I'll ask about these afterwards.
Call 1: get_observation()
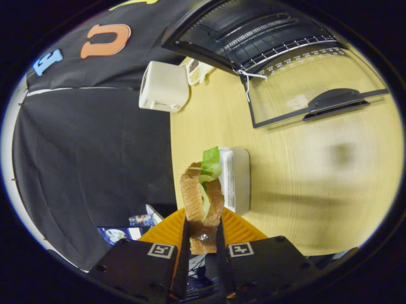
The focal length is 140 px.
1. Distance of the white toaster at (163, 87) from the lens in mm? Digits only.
360
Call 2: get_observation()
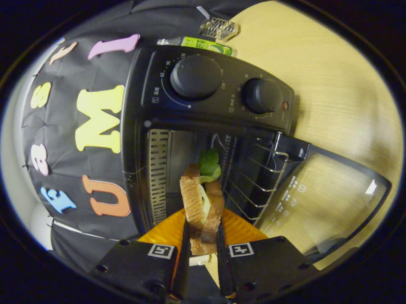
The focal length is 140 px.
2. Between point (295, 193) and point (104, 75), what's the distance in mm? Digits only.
862
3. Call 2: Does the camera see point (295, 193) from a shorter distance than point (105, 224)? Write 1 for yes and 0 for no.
1
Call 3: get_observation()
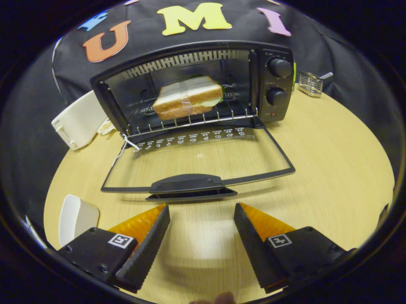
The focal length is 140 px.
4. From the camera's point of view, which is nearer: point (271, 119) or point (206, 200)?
point (206, 200)
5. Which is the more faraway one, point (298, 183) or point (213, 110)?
point (213, 110)
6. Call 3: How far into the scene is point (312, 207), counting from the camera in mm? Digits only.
129
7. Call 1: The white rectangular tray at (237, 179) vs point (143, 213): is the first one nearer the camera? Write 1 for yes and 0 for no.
1
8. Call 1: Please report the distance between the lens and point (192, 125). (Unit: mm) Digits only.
427
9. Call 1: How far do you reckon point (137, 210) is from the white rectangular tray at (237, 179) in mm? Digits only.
1256
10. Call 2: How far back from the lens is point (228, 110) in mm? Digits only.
98
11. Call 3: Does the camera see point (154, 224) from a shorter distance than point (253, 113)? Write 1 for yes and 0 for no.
1
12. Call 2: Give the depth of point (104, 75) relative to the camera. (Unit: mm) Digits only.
436
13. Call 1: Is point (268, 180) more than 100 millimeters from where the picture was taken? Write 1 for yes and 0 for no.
1
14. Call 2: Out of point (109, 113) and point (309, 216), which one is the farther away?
point (109, 113)
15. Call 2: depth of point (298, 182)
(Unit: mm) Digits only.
140
